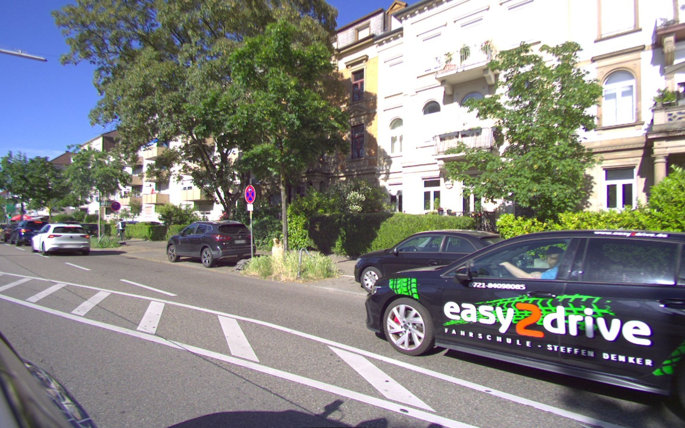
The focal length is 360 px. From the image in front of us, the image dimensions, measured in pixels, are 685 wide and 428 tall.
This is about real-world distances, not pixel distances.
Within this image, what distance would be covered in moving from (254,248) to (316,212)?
4.46 meters

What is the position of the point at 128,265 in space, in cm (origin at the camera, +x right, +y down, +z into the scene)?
(-777, 193, 1327)

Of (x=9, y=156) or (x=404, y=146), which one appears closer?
(x=404, y=146)

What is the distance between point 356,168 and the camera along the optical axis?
78.5ft

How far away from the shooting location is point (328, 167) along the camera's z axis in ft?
83.4

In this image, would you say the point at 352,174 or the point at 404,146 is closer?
the point at 404,146

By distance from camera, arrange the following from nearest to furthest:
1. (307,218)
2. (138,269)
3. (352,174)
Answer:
(138,269) < (307,218) < (352,174)

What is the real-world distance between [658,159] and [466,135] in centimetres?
719

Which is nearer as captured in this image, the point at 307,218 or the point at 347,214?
the point at 347,214

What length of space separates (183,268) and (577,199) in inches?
542

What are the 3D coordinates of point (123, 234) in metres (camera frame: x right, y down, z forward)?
(-16.09, 1.56, 26.86)

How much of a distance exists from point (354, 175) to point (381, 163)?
6.71 ft

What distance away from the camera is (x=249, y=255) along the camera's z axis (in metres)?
12.8

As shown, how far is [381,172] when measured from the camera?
22.6 metres

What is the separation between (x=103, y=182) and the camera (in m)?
23.4

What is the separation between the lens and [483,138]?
625 inches

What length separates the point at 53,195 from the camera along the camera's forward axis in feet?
108

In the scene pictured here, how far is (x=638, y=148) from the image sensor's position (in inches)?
567

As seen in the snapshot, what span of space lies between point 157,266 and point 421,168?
13.4 meters

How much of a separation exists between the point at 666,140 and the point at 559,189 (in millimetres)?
5947

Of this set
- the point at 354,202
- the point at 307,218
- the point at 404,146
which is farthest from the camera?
the point at 404,146

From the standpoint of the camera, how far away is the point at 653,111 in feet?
42.4

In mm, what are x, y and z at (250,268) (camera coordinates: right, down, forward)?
(-2766, 1723, 11428)
